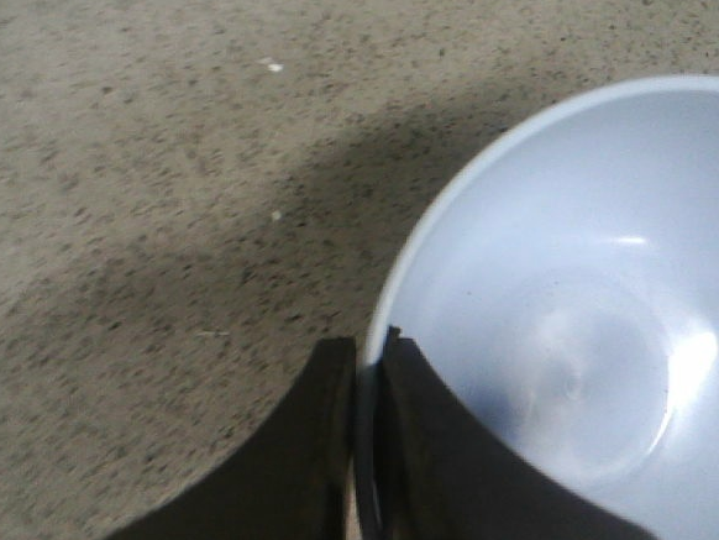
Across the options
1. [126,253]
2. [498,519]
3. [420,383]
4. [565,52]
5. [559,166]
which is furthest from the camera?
[565,52]

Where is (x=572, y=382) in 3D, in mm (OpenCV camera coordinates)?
(57, 30, 165)

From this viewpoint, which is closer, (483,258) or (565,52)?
(483,258)

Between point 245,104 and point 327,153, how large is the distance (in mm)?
37

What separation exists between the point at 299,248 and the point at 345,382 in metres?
0.132

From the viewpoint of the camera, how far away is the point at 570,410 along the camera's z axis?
0.165 meters

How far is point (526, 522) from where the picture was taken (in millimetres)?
65

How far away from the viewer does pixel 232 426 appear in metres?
0.224

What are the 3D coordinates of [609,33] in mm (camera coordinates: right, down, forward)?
(110, -103, 262)

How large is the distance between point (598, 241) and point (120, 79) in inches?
7.08

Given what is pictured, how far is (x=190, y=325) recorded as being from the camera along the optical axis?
0.736 feet

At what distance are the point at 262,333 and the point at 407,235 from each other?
0.068 meters

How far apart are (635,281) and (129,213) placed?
0.172 meters

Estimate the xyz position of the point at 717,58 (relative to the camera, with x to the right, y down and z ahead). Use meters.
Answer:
(0.161, -0.095, 0.269)

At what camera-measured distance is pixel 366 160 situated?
24.0 cm

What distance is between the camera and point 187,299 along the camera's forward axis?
0.225 m

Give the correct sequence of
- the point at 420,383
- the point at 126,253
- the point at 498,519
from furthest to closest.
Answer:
the point at 126,253 > the point at 420,383 > the point at 498,519

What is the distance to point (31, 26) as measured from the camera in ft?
0.737

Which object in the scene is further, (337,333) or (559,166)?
(337,333)

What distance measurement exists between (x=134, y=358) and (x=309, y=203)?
85 mm

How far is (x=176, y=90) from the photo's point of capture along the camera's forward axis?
0.757 ft

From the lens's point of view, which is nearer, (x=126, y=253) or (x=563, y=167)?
(x=563, y=167)

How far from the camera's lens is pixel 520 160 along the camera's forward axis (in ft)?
0.437
